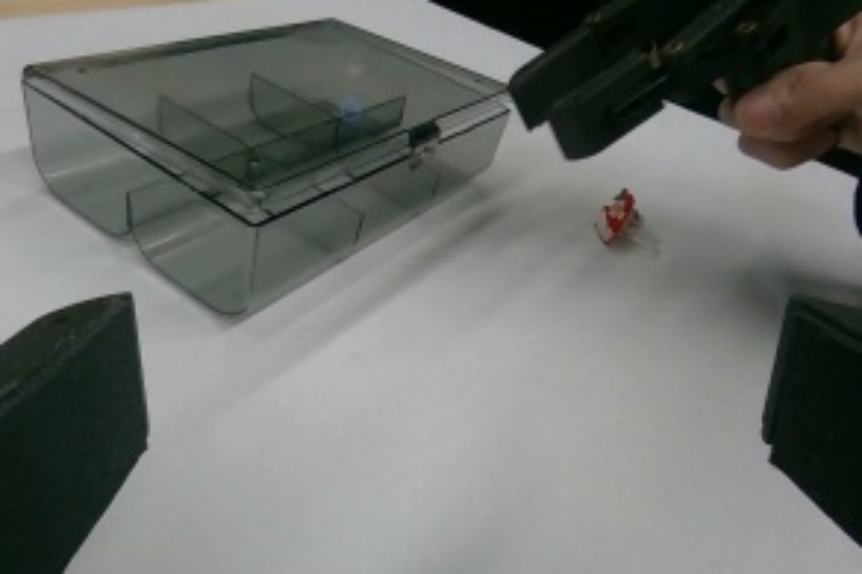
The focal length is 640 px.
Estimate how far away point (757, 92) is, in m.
0.257
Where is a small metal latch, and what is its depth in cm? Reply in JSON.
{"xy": [425, 133], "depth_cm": 25.9}
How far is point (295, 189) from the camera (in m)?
0.208
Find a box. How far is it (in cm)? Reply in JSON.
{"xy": [278, 192], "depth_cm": 20.3}
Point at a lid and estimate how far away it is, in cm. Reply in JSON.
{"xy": [269, 113], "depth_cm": 33.7}
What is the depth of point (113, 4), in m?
0.508
